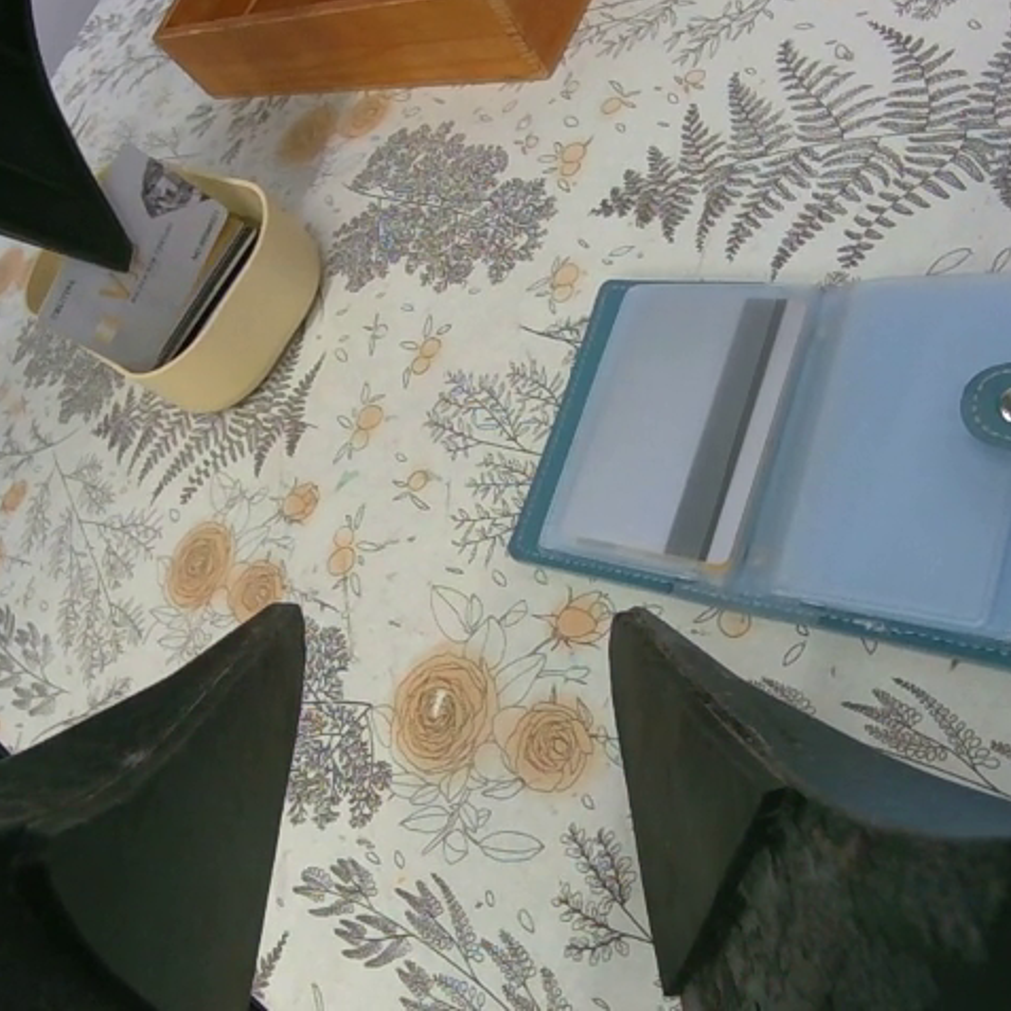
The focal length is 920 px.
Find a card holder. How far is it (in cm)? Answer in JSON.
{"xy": [948, 564], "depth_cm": 21.9}
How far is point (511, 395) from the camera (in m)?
0.331
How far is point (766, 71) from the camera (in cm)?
32.5
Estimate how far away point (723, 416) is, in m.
0.269
